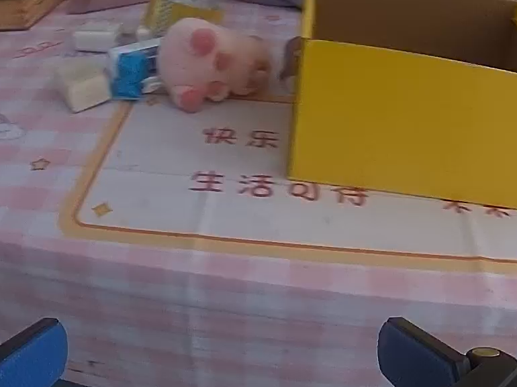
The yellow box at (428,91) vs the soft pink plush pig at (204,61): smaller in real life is the soft pink plush pig.
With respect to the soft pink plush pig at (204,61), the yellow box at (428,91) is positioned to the right in the frame.
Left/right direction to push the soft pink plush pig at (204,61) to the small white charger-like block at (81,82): left.
